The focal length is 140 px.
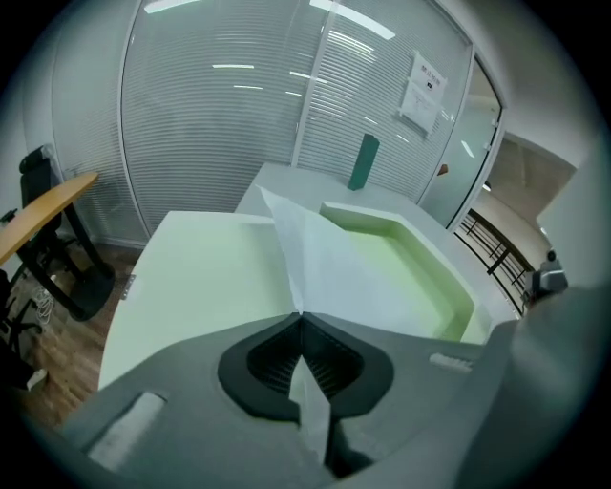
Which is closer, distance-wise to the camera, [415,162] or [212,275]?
[212,275]

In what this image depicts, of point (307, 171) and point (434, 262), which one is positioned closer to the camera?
point (434, 262)

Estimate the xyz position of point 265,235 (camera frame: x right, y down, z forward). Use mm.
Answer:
(-65, -13, 242)

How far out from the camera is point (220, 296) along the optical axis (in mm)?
145

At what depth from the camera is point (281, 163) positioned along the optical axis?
2.413 ft

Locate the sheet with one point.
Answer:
[325,268]

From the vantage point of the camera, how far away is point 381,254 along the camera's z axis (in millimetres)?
268

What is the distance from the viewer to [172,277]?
0.141 metres

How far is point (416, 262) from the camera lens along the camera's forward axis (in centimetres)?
25.5

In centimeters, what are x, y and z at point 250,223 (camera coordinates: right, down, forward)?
(-9.8, -3.6, 25.5)

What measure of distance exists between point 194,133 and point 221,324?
914 millimetres

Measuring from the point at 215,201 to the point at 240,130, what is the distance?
1.452ft

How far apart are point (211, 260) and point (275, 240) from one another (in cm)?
10.4

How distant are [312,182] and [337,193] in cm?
11.6

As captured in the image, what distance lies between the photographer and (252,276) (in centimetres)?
17.7

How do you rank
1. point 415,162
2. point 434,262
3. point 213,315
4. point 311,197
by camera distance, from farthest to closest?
1. point 415,162
2. point 311,197
3. point 434,262
4. point 213,315

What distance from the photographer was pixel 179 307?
0.121m

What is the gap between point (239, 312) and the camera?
0.454ft
